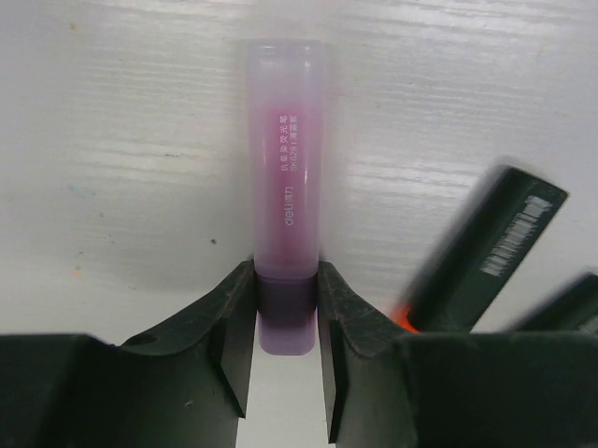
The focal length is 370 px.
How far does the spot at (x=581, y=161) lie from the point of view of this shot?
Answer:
It's roughly 131 millimeters from the lens.
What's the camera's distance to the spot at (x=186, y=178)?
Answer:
The camera is 132 millimeters from the spot at (x=186, y=178).
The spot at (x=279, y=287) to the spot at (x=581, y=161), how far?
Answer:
About 119 millimeters apart.
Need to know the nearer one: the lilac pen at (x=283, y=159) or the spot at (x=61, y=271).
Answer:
The lilac pen at (x=283, y=159), I think.
